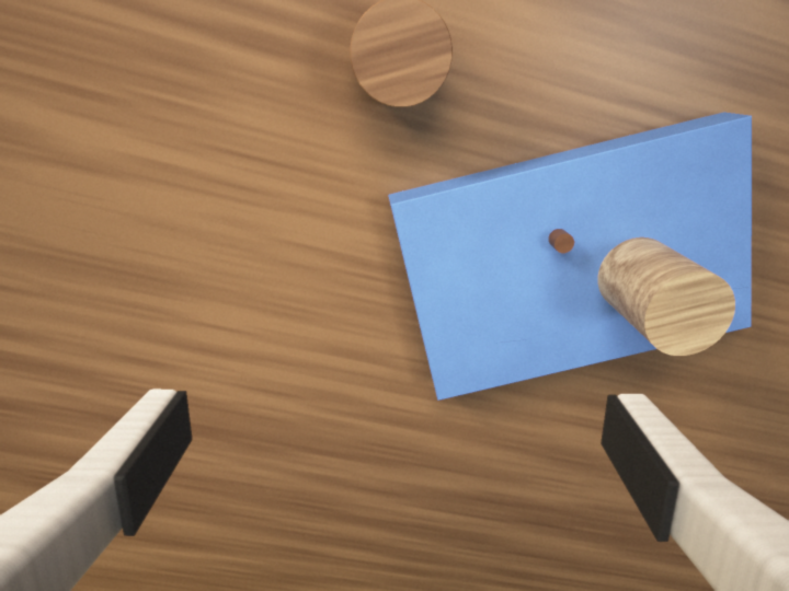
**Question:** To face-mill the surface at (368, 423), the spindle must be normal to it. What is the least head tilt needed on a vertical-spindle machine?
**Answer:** About 0°

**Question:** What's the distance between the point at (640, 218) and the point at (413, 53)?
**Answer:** About 12.1 cm

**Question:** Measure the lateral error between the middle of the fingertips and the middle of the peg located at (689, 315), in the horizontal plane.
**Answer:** About 12.0 cm

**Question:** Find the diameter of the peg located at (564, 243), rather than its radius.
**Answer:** About 0.9 cm

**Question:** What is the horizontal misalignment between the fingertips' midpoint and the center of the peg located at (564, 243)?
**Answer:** About 8.0 cm

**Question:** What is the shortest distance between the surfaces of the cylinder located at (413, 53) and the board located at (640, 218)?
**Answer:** About 3.7 cm

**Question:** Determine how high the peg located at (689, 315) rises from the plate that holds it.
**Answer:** About 4.5 cm

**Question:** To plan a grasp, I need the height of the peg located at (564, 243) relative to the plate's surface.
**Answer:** About 0.8 cm

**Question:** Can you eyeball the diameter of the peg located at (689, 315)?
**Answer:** About 3.4 cm

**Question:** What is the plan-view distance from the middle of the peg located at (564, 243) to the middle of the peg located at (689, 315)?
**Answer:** About 4.1 cm

